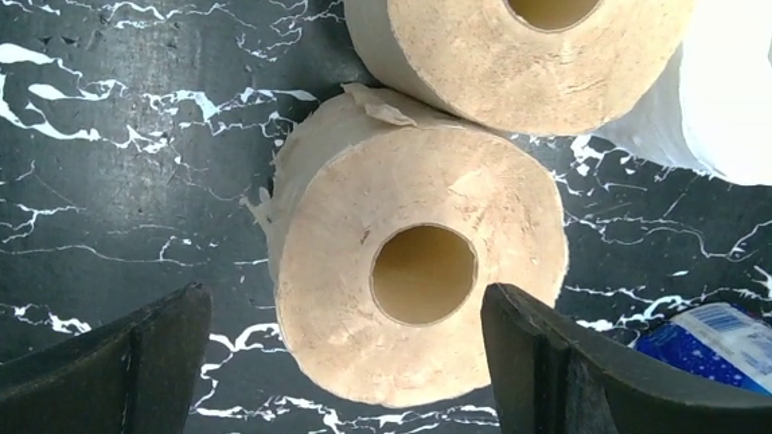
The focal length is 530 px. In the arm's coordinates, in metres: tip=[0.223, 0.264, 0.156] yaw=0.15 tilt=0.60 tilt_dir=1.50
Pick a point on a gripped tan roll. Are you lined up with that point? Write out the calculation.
Gripped tan roll: at (402, 208)
Where the gripper would land, going straight down: (333, 251)
Error right in the image ≈ 0.023 m
Error up in the image ≈ 0.015 m
Image right, in the arm's axes = (cos(yaw), sin(yaw)) = (cos(0.15), sin(0.15)) = (0.989, 0.149)
Image up, in the arm's axes = (-sin(yaw), cos(yaw)) = (-0.149, 0.989)
Move = error right × image right + error up × image up = 0.023 × (0.989, 0.149) + 0.015 × (-0.149, 0.989) = (0.021, 0.018) m
Target = tip + move = (0.223, 0.264) + (0.021, 0.018) = (0.244, 0.282) m
Length of the move = √(0.021² + 0.018²) = 0.028 m
Lined up (within 0.02 m)? 0.028 ≥ 0.02, so no
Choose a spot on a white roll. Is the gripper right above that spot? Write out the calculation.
White roll: at (721, 114)
Where the gripper would land, going straight down: (333, 251)
Error right in the image ≈ 0.145 m
Error up in the image ≈ 0.047 m
Image right, in the arm's axes = (cos(yaw), sin(yaw)) = (cos(0.15), sin(0.15)) = (0.989, 0.149)
Image up, in the arm's axes = (-sin(yaw), cos(yaw)) = (-0.149, 0.989)
Move = error right × image right + error up × image up = 0.145 × (0.989, 0.149) + 0.047 × (-0.149, 0.989) = (0.136, 0.068) m
Target = tip + move = (0.223, 0.264) + (0.136, 0.068) = (0.359, 0.332) m
Length of the move = √(0.136² + 0.068²) = 0.152 m
Lined up (within 0.02 m)? 0.152 ≥ 0.02, so no
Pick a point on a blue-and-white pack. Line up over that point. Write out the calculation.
Blue-and-white pack: at (713, 341)
Where the gripper would land, going straight down: (333, 251)
Error right in the image ≈ 0.238 m
Error up in the image ≈ -0.095 m
Image right, in the arm's axes = (cos(yaw), sin(yaw)) = (cos(0.15), sin(0.15)) = (0.989, 0.149)
Image up, in the arm's axes = (-sin(yaw), cos(yaw)) = (-0.149, 0.989)
Move = error right × image right + error up × image up = 0.238 × (0.989, 0.149) + (-0.095) × (-0.149, 0.989) = (0.250, -0.058) m
Target = tip + move = (0.223, 0.264) + (0.250, -0.058) = (0.473, 0.206) m
Length of the move = √(0.250² + (-0.058)²) = 0.257 m
Already lined up (within 0.02 m)? 0.257 ≥ 0.02, so no
